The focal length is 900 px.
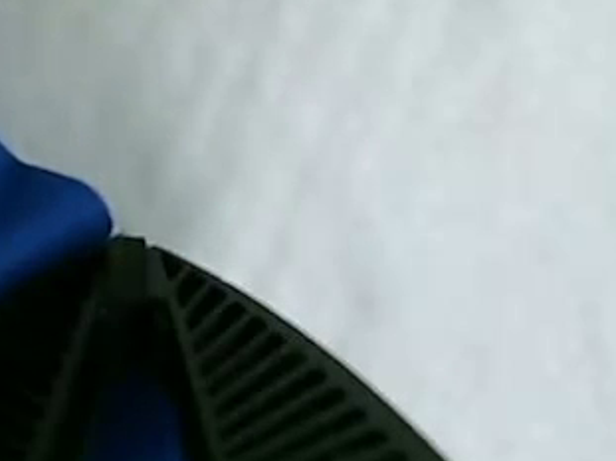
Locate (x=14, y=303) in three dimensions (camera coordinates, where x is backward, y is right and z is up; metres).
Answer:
(-0.107, -0.035, -0.009)

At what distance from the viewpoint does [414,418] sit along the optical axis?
142 mm

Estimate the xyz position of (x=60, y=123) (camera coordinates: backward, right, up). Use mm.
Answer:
(-122, -34, 15)

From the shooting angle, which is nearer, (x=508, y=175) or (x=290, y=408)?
(x=290, y=408)

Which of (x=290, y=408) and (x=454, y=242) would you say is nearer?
(x=290, y=408)

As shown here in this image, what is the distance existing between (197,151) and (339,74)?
2.3 cm

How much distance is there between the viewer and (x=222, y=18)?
0.121 metres

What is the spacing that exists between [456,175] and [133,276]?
0.156ft

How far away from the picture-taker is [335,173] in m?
0.129

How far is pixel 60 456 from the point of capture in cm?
9.5

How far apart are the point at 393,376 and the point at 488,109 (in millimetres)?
41

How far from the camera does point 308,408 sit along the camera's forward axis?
0.096 m

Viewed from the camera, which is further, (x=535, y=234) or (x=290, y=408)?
(x=535, y=234)

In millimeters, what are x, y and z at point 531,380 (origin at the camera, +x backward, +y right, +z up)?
(-142, 32, -21)

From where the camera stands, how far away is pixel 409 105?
128 mm

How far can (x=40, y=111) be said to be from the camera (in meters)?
0.121

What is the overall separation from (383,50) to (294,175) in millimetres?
21

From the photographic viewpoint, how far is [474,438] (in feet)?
0.472

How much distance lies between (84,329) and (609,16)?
0.267 ft

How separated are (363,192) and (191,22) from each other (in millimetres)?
34

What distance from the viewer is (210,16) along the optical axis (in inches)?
4.75
